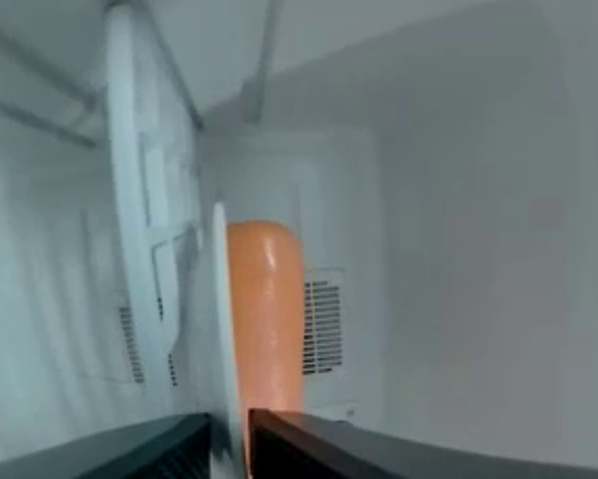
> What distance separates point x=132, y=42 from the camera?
85 millimetres
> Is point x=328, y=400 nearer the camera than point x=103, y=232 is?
Nope
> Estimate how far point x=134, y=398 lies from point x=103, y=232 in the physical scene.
158 millimetres
